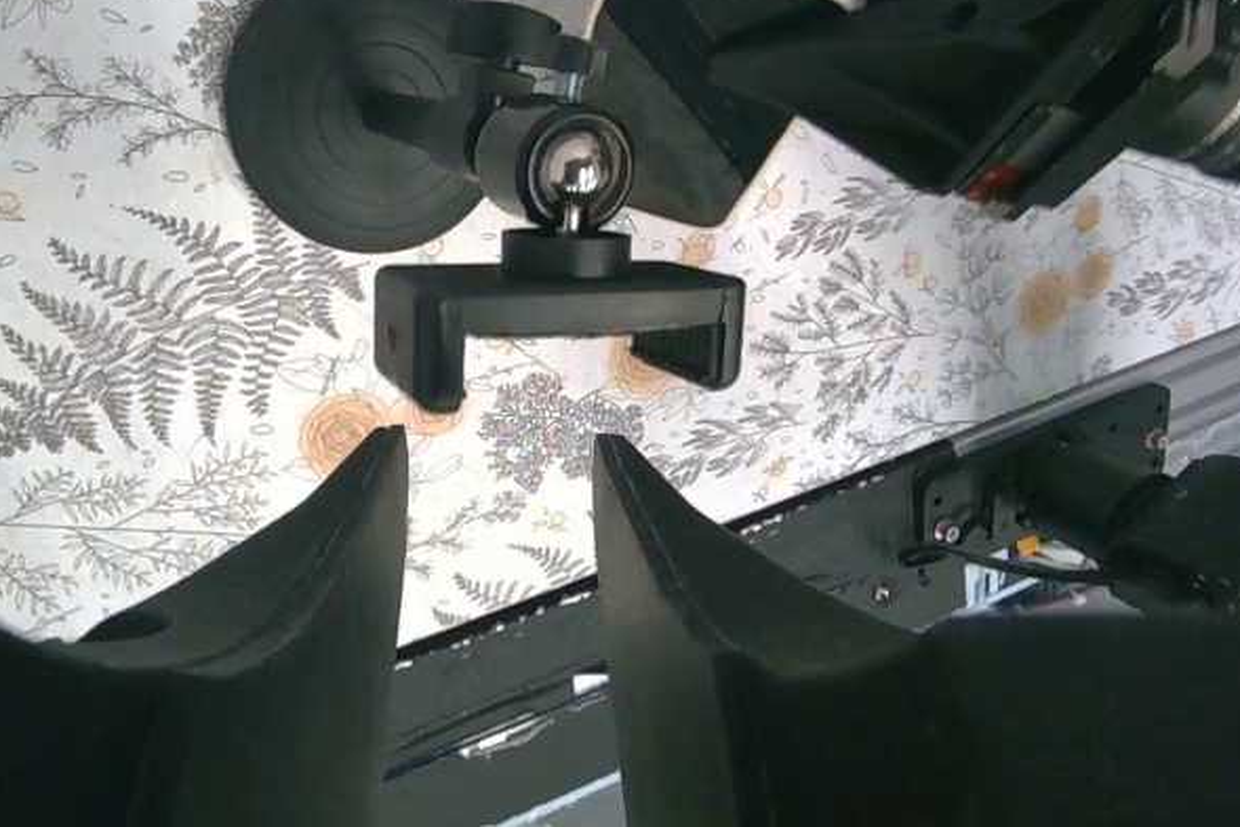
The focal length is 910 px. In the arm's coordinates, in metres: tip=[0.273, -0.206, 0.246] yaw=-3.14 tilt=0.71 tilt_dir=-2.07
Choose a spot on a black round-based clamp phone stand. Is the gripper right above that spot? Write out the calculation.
Black round-based clamp phone stand: at (392, 112)
Spot straight below the gripper: (458, 400)
Error right in the image ≈ 0.039 m, after correcting for the viewing angle (in raw pixels, the point is left of the landing spot)
Error up in the image ≈ 0.048 m
Image right, in the arm's axes = (cos(yaw), sin(yaw)) = (cos(-3.14), sin(-3.14)) = (-1.000, -0.002)
Image up, in the arm's axes = (-sin(yaw), cos(yaw)) = (0.002, -1.000)
Move = error right × image right + error up × image up = 0.039 × (-1.000, -0.002) + 0.048 × (0.002, -1.000) = (-0.039, -0.048) m
Goal = tip + move = (0.273, -0.206) + (-0.039, -0.048) = (0.234, -0.254) m
Distance to move = √((-0.039)² + (-0.048)²) = 0.062 m
Lined up (within 0.02 m)? 0.062 ≥ 0.02, so no
